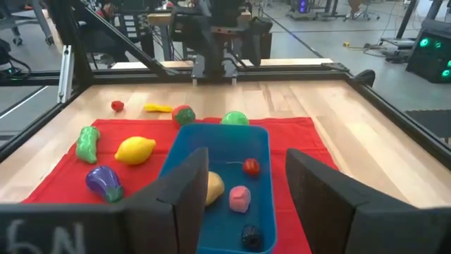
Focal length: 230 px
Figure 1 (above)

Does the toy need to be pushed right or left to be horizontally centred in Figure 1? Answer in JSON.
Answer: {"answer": "right"}
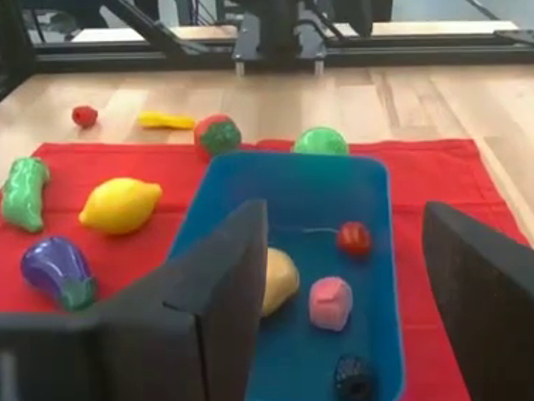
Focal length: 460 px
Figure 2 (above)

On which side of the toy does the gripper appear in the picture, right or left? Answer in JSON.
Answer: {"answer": "right"}
